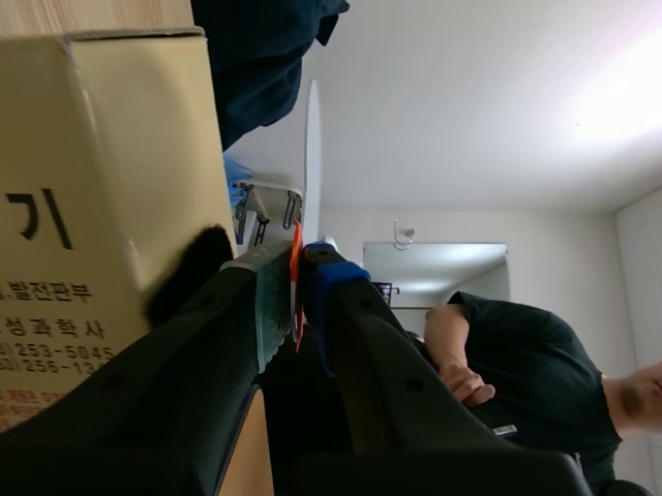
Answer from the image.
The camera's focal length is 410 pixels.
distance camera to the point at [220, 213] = 19.9 cm.
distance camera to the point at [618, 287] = 238.7 cm.
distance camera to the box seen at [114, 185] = 12.0 cm.
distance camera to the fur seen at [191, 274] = 16.7 cm.
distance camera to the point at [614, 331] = 234.5 cm.
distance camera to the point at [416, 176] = 214.8 cm.
